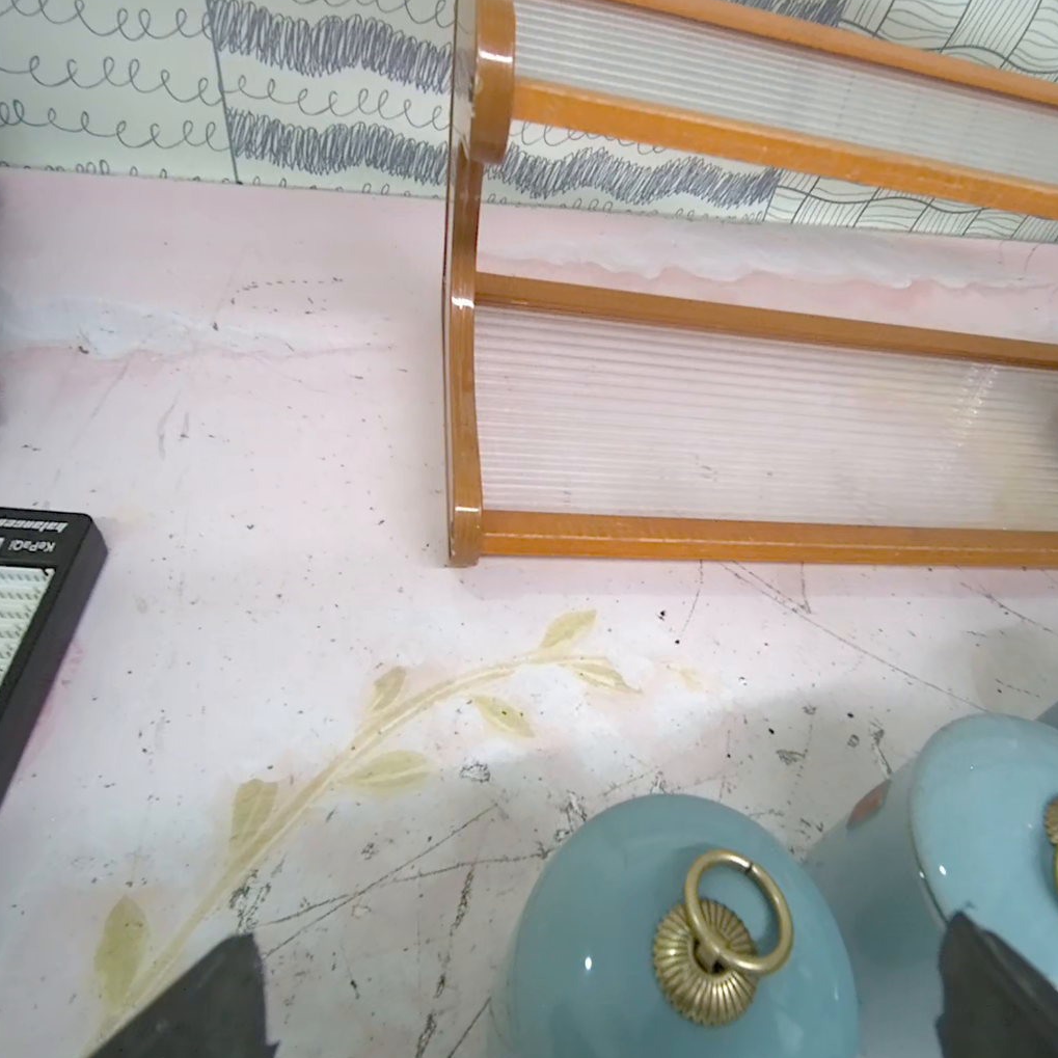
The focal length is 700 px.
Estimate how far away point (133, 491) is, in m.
0.283
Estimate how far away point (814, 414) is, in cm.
41.8
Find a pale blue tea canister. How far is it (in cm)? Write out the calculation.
Position in the image: (672, 1009)
Endpoints: (505, 966), (855, 1044)
Size in the image = √((855 - 505)² + (1044 - 966)²) = 359 px
Actual size ≈ 7.4 cm
Depth = focal length × actual size / size in the image = 700 × 7.4 / 359 = 14.4 cm
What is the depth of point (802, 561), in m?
0.321
